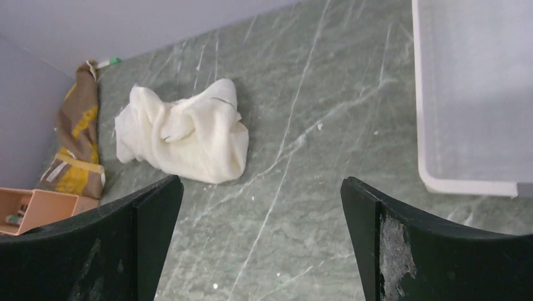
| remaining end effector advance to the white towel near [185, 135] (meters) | 0.228 |
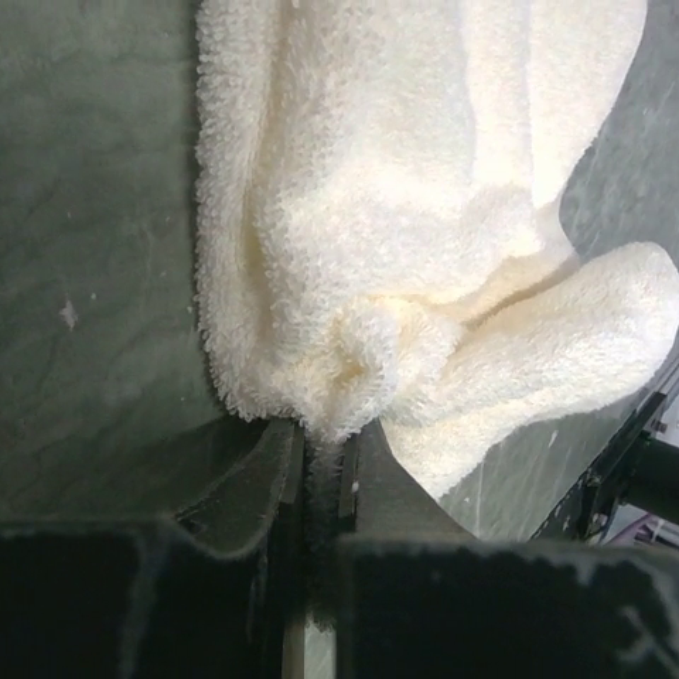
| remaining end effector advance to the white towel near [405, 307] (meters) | 0.013 |
